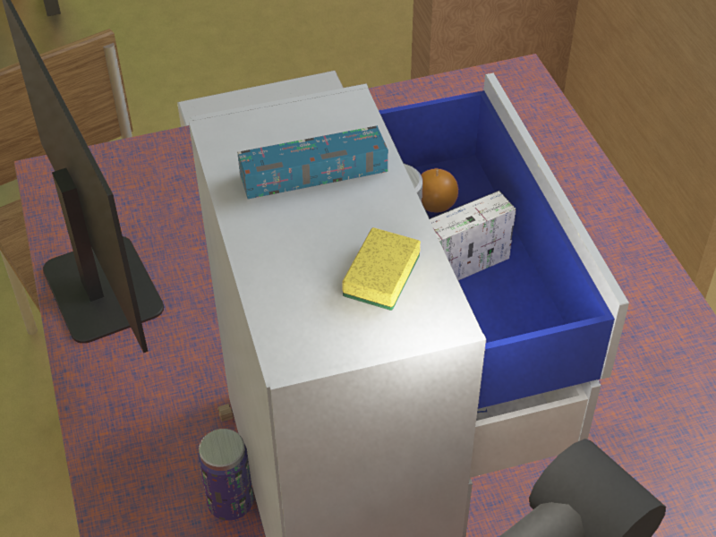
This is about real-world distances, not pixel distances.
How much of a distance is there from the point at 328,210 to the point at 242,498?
0.573m

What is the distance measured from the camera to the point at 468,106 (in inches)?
63.08

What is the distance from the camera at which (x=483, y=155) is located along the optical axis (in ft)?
5.371

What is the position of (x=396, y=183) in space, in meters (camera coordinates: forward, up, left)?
(1.422, 0.103, -0.046)

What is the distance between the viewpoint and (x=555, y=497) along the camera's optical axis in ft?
4.186

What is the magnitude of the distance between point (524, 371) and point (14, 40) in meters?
1.133

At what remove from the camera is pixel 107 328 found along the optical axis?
2045mm

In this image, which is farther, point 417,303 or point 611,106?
point 611,106

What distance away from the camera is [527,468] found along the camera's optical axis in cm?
185.7

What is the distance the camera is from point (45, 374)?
124.10 inches

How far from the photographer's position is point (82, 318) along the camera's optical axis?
2.062 metres

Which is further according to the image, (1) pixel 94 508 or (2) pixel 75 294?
(2) pixel 75 294

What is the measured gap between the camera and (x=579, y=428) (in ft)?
4.842

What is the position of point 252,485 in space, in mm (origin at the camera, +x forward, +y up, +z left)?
(1826, -340, 165)

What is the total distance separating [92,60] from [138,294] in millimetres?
918

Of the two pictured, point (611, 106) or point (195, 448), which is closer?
point (195, 448)

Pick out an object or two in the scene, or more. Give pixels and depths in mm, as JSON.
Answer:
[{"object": "sponge", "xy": [381, 268], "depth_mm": 1292}, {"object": "monitor", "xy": [84, 218], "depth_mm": 1959}]

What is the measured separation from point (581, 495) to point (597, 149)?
4.054ft
